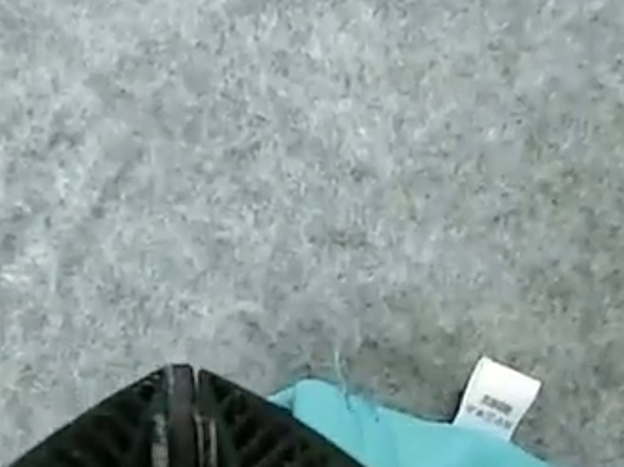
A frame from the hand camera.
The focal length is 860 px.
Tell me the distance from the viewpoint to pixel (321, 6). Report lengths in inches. 7 inches
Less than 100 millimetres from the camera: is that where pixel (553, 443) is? no
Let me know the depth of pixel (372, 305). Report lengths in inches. 7 inches
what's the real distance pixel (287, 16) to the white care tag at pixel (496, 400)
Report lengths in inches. 3 inches
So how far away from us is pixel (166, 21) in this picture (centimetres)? 16 centimetres
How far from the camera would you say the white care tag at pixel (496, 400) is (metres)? 0.17 metres
